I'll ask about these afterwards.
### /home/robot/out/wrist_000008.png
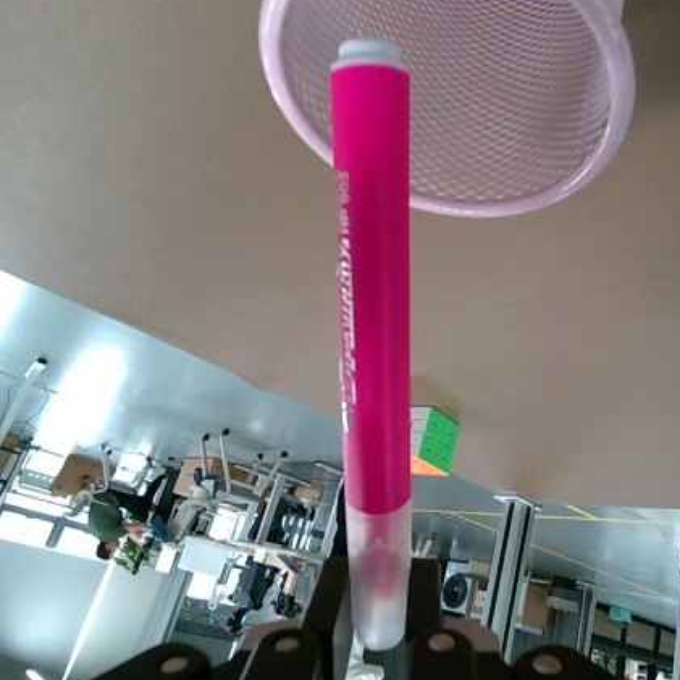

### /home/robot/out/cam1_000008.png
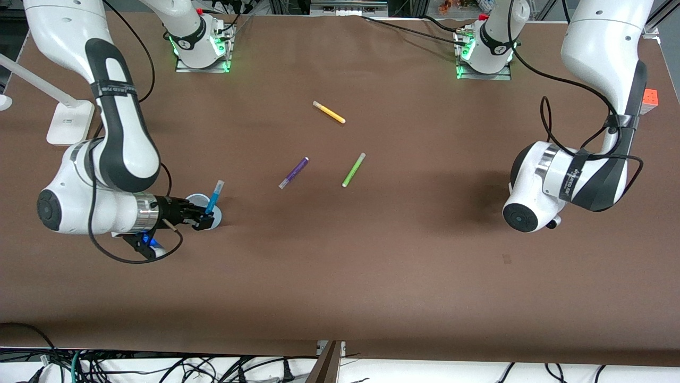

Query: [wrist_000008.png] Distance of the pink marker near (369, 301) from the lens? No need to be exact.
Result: I'd estimate 12 centimeters.
